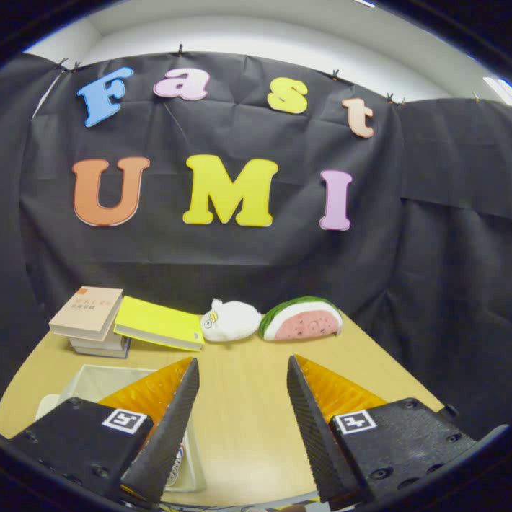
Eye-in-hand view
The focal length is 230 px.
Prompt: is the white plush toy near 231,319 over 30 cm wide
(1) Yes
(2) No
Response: 2

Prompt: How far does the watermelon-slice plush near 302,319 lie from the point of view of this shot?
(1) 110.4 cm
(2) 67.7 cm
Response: 2

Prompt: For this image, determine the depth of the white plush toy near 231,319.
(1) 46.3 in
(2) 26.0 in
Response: 2

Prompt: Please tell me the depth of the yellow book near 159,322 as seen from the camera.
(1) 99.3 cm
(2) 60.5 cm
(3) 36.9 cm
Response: 2

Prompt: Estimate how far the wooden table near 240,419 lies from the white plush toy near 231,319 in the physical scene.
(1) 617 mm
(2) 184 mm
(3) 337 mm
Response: 3

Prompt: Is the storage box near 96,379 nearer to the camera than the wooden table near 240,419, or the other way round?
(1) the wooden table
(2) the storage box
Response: 2

